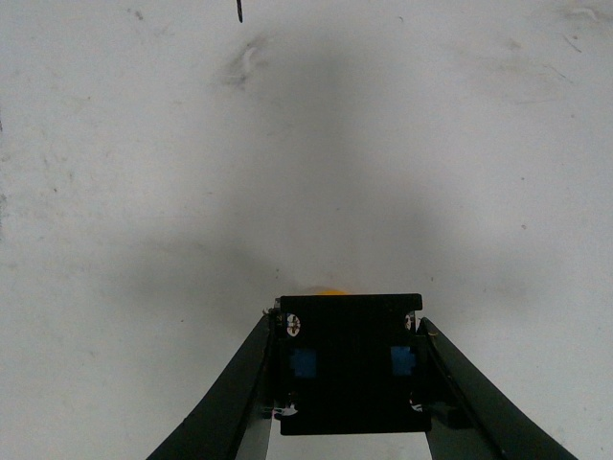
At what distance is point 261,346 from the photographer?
0.084 meters

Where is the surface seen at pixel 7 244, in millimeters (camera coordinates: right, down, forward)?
(-133, 4, 168)

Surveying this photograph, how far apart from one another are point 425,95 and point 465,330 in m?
0.110

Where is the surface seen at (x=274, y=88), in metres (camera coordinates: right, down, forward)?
(-0.016, -0.070, 0.183)

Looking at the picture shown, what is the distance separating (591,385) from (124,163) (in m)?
0.224

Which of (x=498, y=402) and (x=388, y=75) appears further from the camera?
(x=388, y=75)

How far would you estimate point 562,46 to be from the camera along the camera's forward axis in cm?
18.9

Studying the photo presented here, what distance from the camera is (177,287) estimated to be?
0.164 metres

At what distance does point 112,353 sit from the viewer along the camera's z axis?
159 millimetres

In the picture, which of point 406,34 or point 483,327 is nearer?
point 483,327

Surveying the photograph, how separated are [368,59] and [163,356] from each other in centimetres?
16.5

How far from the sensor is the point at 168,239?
0.551 feet

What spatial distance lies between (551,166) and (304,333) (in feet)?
0.511

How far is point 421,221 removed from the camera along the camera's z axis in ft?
0.559

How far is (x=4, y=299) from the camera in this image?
0.163 meters

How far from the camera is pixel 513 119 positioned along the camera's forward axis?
0.181 metres

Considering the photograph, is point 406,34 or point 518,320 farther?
point 406,34
